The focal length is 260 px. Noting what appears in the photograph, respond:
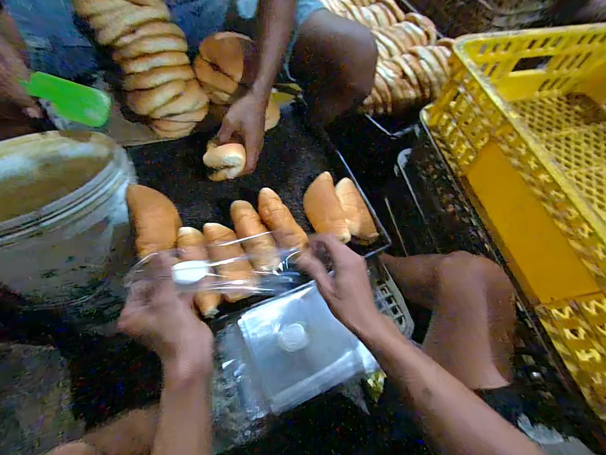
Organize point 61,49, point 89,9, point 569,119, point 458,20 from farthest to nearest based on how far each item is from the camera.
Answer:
point 458,20 → point 569,119 → point 61,49 → point 89,9

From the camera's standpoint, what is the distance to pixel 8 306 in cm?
40.5

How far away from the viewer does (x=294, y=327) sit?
0.452m

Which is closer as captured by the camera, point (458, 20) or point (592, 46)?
point (592, 46)

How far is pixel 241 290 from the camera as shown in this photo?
1.501ft

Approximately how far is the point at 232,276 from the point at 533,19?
1133 millimetres

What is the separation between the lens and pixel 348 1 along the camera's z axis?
3.474 ft

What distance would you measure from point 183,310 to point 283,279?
202 millimetres

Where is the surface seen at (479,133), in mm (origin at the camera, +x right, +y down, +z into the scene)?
(279, -148, 419)

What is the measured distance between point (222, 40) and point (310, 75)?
0.662ft

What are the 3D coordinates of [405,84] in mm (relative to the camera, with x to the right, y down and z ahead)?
(295, -411, 761)

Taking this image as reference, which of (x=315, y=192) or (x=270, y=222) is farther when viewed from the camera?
(x=315, y=192)

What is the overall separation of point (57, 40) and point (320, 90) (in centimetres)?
53.9

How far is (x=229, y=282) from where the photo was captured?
1.487ft

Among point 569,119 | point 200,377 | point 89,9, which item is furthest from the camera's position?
point 569,119

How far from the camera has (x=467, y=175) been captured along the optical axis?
46.0 cm

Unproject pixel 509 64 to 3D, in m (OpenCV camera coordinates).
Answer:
(0.391, -0.309, 0.501)

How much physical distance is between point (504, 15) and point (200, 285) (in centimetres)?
115.4

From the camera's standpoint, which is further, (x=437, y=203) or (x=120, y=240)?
(x=437, y=203)

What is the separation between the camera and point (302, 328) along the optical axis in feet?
1.483

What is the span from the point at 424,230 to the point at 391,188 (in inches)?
7.18

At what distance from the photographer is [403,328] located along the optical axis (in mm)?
528

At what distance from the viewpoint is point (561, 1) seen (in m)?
0.738
